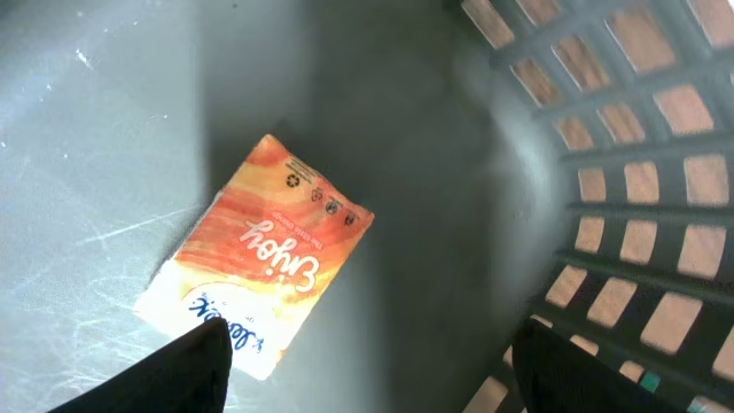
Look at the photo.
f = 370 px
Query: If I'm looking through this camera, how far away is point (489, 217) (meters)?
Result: 0.184 meters
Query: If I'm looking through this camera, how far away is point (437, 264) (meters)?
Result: 0.175 meters
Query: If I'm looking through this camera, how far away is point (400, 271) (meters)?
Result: 0.170 meters
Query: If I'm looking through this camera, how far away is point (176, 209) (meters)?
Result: 0.139 meters
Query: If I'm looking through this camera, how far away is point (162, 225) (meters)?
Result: 0.138 meters
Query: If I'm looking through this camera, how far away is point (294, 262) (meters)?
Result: 0.143 meters
